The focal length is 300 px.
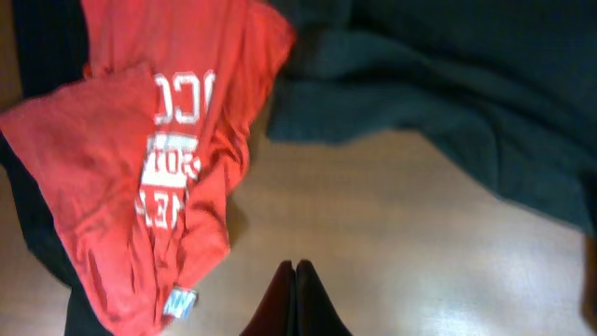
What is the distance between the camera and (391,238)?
0.372m

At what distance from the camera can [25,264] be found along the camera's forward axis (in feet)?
1.305

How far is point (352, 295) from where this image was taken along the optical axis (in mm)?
388

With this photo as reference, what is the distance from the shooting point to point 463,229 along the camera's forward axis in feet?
1.200

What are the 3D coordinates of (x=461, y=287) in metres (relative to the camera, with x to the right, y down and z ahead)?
(0.204, 0.151, 0.379)

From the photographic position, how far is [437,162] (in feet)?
1.160

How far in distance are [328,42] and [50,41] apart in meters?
0.312

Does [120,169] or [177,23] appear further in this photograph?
[120,169]

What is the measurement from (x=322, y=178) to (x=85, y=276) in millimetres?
315

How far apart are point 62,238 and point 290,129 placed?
307 mm

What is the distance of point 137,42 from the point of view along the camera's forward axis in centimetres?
32.7

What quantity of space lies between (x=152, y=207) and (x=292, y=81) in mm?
220

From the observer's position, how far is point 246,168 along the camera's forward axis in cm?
35.1

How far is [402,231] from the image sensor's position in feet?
1.213

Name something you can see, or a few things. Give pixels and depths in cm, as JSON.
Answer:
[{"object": "dark shirt", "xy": [448, 93], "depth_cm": 33.7}, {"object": "red shirt", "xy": [159, 148], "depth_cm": 33.9}]

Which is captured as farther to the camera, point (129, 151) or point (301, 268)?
point (129, 151)

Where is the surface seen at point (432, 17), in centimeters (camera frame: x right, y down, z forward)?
(14.4, -16.4, 32.5)

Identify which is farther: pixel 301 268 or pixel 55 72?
pixel 55 72
